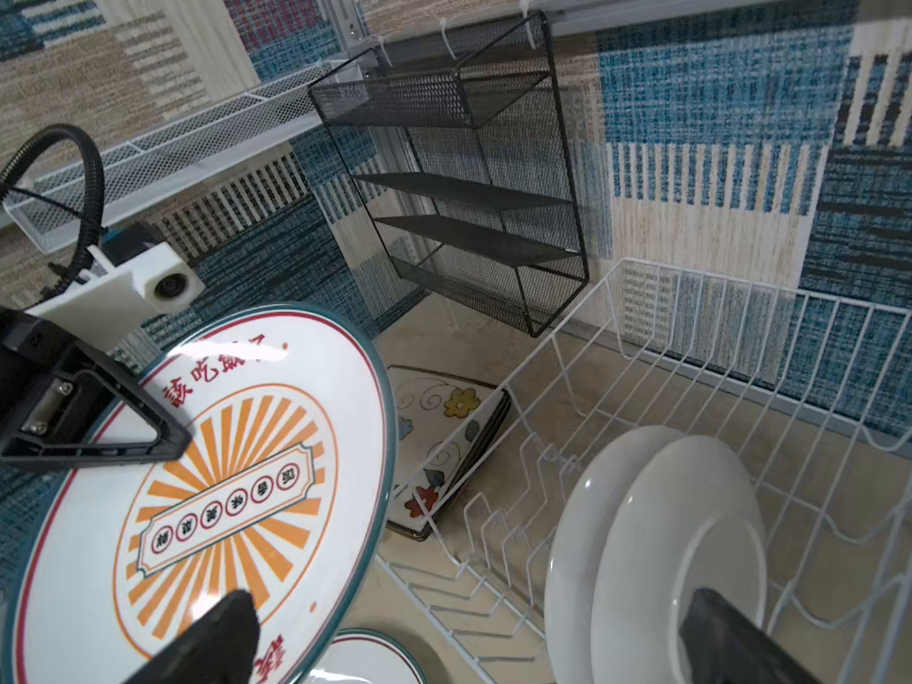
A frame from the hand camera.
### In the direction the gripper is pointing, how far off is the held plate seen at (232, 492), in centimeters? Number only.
11.0

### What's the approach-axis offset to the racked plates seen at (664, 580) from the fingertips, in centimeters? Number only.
11.7

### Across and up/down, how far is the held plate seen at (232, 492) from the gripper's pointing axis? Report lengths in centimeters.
12.2 to the left / 6.2 down

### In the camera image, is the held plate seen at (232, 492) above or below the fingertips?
above

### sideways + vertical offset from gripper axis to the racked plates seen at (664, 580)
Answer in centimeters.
11.1 to the right / 12.9 down

